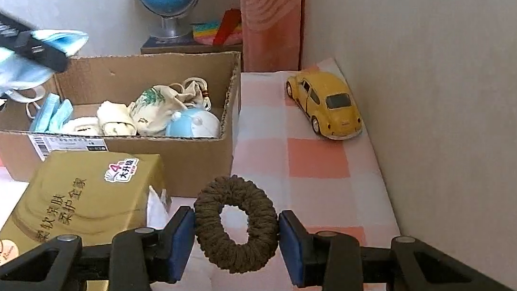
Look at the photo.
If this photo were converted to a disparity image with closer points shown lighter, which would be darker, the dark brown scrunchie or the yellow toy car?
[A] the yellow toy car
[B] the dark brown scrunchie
A

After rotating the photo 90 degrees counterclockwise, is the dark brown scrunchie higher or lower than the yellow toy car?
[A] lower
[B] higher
A

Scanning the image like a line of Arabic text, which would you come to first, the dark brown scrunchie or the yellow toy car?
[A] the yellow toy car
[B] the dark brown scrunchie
A

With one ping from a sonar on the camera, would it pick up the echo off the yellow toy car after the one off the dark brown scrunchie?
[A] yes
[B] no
A

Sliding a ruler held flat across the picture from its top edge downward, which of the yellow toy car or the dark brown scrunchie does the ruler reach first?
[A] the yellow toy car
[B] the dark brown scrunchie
A

